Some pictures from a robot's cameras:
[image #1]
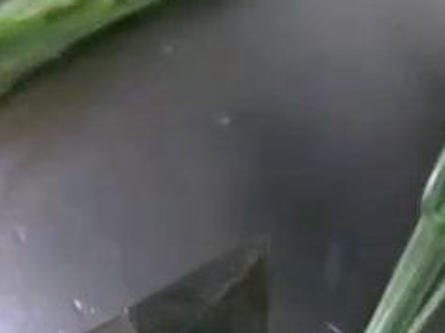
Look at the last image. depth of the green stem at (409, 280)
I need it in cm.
12
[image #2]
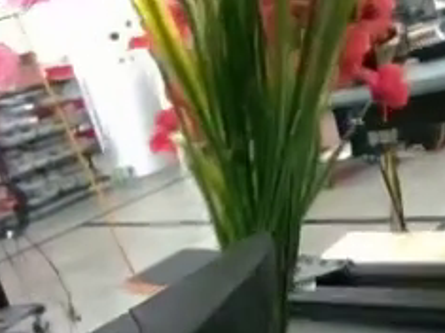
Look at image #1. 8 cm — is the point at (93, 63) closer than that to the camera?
No
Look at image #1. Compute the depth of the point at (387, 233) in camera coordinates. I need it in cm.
12
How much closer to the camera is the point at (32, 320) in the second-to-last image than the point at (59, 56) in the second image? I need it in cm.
549
